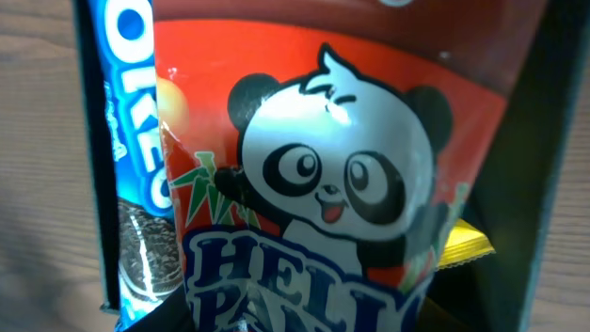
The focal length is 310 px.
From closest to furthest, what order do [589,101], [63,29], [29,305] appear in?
[589,101]
[63,29]
[29,305]

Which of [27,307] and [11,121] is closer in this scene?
[11,121]

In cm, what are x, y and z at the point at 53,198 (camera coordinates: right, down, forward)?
(-20.2, 2.7, 25.0)

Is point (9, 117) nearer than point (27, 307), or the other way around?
point (9, 117)

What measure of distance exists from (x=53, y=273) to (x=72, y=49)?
0.643 feet

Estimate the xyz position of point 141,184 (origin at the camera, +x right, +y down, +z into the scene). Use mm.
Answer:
(-61, 7, 120)

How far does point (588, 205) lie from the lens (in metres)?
0.176

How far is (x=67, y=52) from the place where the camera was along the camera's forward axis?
0.715ft

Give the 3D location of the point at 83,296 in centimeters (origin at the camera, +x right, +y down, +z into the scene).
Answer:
(-18.9, 11.7, 26.8)

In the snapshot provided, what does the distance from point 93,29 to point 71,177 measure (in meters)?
0.169

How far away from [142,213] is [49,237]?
209 mm

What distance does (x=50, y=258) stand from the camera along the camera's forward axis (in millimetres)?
265

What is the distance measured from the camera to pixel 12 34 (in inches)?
8.79

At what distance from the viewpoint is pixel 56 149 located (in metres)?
0.238

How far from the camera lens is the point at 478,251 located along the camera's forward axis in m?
0.151

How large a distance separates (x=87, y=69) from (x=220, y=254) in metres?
0.112

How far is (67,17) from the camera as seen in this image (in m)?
0.212

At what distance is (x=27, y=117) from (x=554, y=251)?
38.3cm

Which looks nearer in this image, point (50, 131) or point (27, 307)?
point (50, 131)

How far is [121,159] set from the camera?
0.119 m

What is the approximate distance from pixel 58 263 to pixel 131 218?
210 millimetres

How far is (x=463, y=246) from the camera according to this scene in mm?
151

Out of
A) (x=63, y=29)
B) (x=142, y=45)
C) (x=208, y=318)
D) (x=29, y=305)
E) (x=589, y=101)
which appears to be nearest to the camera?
(x=208, y=318)
